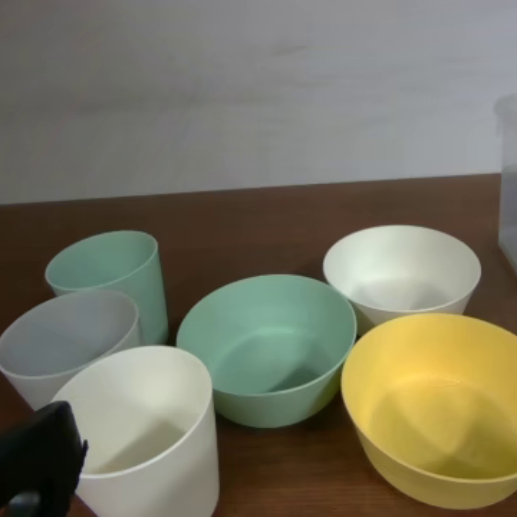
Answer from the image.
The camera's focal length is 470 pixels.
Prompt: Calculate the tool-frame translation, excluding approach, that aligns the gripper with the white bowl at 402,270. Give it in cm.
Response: 8 to the right; 12 down

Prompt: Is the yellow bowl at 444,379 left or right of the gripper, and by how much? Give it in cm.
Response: 9 to the right

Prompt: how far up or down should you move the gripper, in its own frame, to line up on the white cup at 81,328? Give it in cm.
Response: 10 down

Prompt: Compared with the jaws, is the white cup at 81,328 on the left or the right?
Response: left

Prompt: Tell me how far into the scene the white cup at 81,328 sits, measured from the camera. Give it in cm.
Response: 30

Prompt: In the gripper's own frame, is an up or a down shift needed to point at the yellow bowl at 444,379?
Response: down

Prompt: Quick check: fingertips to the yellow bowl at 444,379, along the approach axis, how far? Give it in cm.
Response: 18

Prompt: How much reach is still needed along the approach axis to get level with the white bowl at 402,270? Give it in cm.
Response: 30

